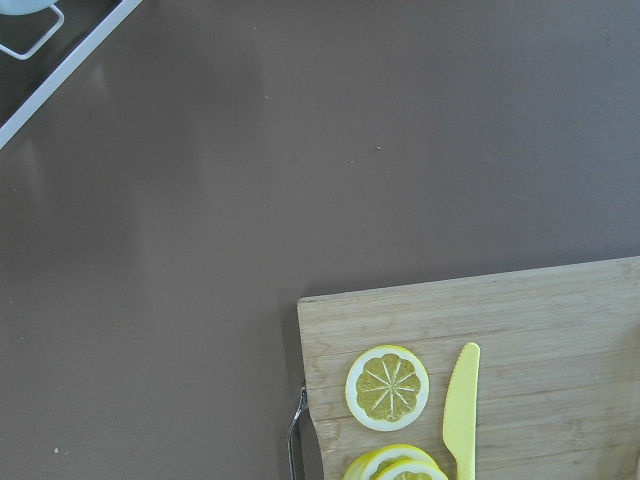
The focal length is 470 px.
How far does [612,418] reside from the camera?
33.1 cm

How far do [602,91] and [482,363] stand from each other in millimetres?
226

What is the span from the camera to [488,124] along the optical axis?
351mm

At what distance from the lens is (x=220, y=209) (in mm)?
342

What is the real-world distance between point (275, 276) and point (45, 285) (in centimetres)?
16.6

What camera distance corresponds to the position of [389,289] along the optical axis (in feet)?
1.091

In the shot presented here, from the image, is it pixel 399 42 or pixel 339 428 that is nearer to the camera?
pixel 339 428

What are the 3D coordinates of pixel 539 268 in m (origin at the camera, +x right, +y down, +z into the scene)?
(0.164, 0.019, 0.347)

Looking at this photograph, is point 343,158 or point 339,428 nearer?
point 339,428

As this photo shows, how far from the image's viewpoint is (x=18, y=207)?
33.6 cm

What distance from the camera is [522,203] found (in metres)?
0.350

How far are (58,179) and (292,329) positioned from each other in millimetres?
202

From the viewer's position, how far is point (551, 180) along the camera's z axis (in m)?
0.351

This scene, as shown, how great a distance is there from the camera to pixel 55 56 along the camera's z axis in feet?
1.100

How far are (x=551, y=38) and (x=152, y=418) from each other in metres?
0.411

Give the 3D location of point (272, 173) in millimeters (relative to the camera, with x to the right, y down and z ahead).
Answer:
(-35, -51, 344)

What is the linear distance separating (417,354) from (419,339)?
0.41 inches

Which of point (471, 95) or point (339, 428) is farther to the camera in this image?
point (471, 95)

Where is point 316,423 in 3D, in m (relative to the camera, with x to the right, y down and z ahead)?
(-0.003, 0.126, 0.323)

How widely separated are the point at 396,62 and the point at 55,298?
305 millimetres

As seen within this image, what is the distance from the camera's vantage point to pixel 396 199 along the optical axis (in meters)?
0.347
